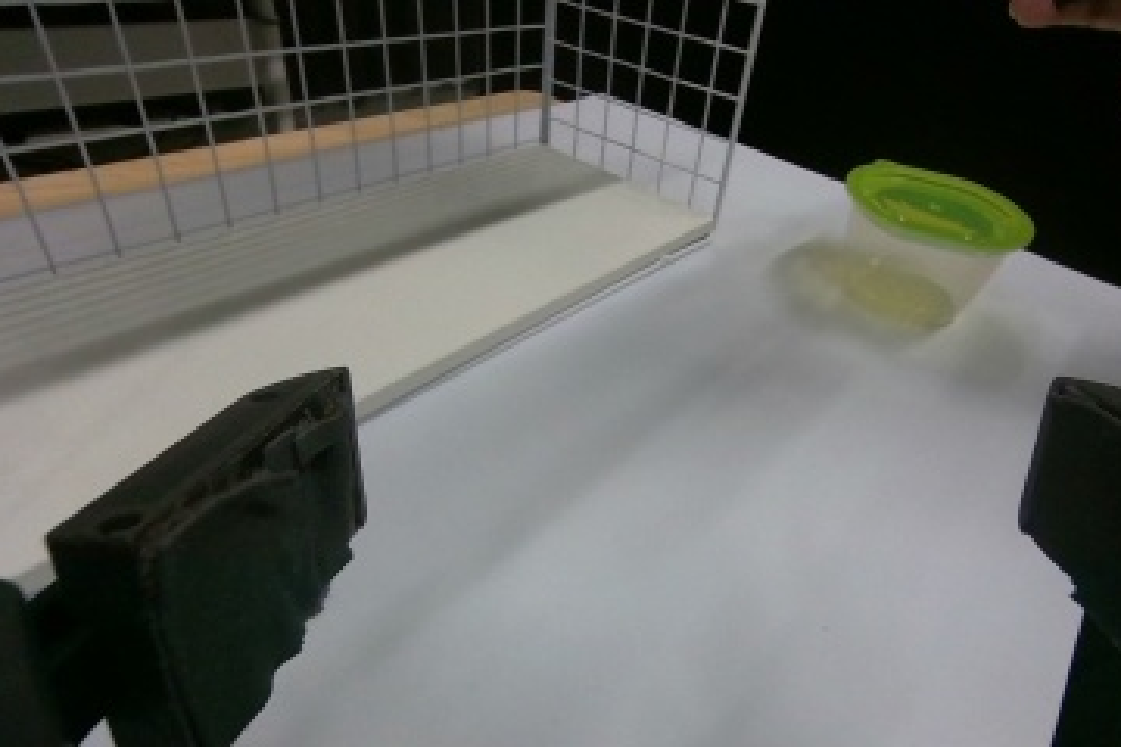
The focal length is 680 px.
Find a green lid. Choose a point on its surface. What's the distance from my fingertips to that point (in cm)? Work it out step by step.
Where the fingertips would meet: at (686, 418), depth ≈ 11.4 cm
Green lid: at (938, 210), depth ≈ 38.8 cm
Forward = object depth - fingertip depth = 38.8 - 11.4 = 27.4 cm
Right of the fingertips ≈ 16.9 cm
Down from the fingertips ≈ -10.2 cm
Distance = √(forward² + right² + down²) = √(27.4² + 16.9² + (-10.2)²) = 33.8 cm
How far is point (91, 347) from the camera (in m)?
0.261
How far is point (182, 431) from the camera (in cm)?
23.5
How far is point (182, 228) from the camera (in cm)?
34.0
